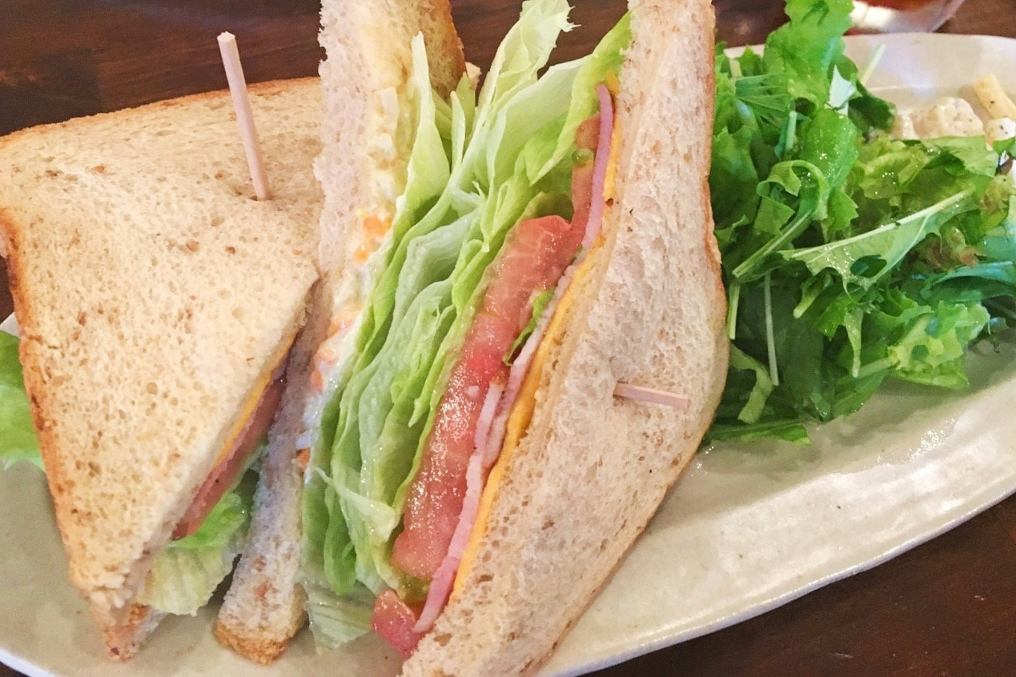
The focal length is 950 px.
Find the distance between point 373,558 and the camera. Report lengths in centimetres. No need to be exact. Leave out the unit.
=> 20
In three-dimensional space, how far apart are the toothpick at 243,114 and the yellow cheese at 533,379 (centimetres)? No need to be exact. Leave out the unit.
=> 8
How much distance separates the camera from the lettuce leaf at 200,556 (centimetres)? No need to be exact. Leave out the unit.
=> 21
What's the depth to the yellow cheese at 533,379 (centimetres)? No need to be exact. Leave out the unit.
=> 18
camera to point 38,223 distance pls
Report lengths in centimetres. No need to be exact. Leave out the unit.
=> 23
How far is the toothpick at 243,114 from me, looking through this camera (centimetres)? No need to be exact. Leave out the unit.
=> 20
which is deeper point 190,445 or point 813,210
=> point 813,210
